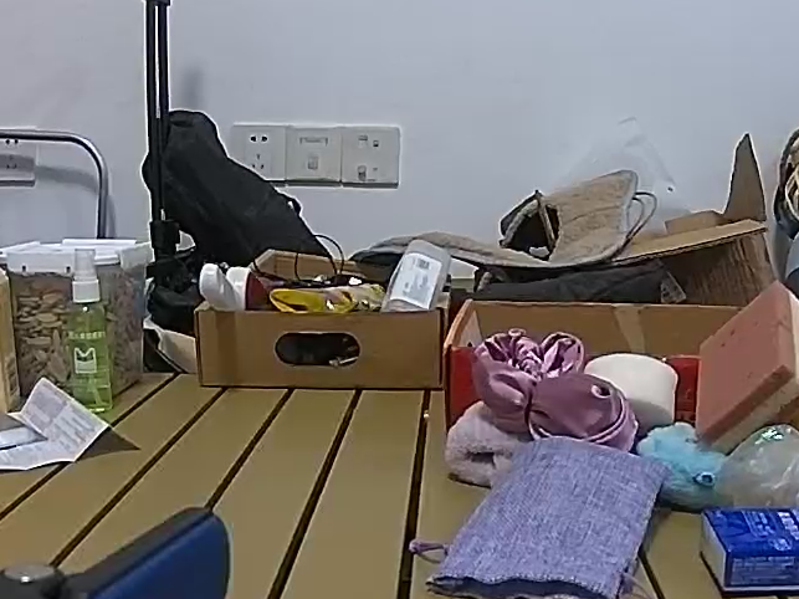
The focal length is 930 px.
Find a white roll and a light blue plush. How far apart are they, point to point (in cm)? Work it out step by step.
White roll: pixel (639, 377), depth ≈ 55.5 cm
Light blue plush: pixel (682, 461), depth ≈ 51.5 cm
Gap across the image ≈ 4.9 cm
Depth gap = 55.5 − 51.5 = 4.0 cm
Distance = √(gap across the image² + depth gap²) = √(4.9² + 4.0²) = 6.3 cm
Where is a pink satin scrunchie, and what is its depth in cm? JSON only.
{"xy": [539, 380], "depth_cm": 52.8}
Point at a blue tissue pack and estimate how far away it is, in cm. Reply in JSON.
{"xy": [763, 551], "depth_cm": 40.7}
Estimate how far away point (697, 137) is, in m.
1.378
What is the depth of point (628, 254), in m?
0.969
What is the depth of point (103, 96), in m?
1.308
